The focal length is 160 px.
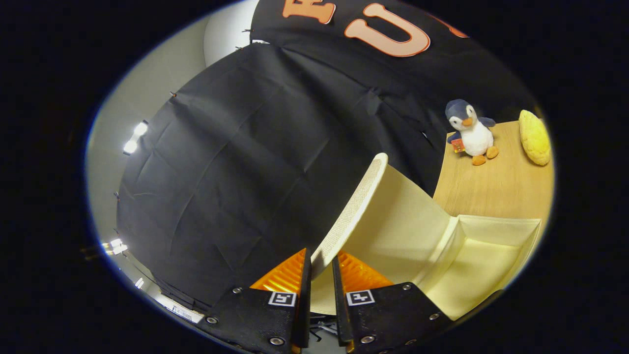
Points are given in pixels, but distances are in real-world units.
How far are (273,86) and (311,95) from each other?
19.2cm

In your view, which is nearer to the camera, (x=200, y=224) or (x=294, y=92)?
(x=200, y=224)

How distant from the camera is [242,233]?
0.611m

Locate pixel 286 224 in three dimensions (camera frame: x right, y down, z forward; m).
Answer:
(-0.147, 0.204, 0.670)

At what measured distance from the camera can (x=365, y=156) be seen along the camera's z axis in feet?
2.541

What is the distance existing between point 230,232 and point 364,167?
0.723 meters

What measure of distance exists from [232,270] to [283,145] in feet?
2.375

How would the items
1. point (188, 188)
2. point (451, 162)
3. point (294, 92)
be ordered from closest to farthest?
point (451, 162) → point (188, 188) → point (294, 92)

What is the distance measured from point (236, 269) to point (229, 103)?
35.22 inches

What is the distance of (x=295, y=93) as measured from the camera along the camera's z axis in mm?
650

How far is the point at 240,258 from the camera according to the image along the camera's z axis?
0.604 m

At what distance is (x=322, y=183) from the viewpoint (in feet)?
2.334

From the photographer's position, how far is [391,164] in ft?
2.755

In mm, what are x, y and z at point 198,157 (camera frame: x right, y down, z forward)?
(-532, -132, 549)

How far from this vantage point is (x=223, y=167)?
0.585 metres

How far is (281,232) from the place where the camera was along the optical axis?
26.15 inches

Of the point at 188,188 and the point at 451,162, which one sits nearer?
the point at 451,162

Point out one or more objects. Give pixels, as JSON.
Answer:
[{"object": "cream storage box", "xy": [484, 255]}, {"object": "wooden table", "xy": [491, 189]}]
